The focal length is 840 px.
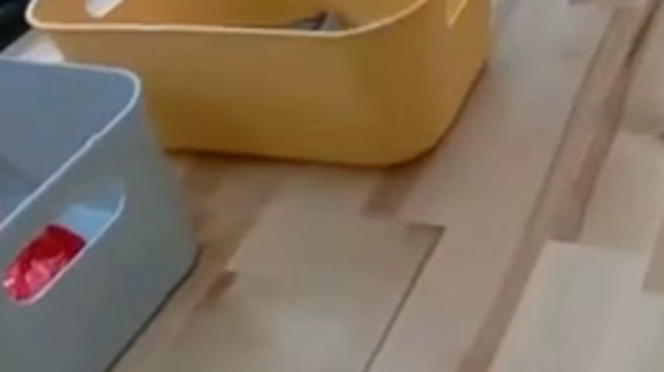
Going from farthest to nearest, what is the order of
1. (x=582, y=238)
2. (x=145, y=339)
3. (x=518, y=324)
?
(x=145, y=339) > (x=582, y=238) > (x=518, y=324)

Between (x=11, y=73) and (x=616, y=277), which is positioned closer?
(x=616, y=277)

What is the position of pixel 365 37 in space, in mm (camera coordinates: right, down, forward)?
(14, -57, 334)

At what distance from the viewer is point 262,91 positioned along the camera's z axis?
375 mm

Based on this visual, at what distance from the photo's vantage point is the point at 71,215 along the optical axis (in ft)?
1.027

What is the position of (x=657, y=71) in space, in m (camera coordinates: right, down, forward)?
(0.158, -0.057, 0.396)

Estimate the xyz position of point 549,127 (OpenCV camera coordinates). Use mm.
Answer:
(101, -27, 384)

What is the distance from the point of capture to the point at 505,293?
12.33 inches

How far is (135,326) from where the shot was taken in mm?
349

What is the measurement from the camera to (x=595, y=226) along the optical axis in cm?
32.8

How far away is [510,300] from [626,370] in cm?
5.5

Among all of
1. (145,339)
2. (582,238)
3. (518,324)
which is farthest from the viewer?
(145,339)

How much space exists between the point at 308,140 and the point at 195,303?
0.293ft

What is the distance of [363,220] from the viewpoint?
0.369 meters

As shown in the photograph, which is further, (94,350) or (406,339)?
(94,350)

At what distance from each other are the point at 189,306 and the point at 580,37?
24.2 centimetres

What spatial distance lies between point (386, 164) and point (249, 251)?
0.240ft

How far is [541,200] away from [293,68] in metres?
0.116

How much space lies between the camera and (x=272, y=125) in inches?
15.45

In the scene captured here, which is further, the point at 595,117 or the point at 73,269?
the point at 595,117

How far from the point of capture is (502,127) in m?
0.394

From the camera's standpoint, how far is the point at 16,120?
0.412 metres
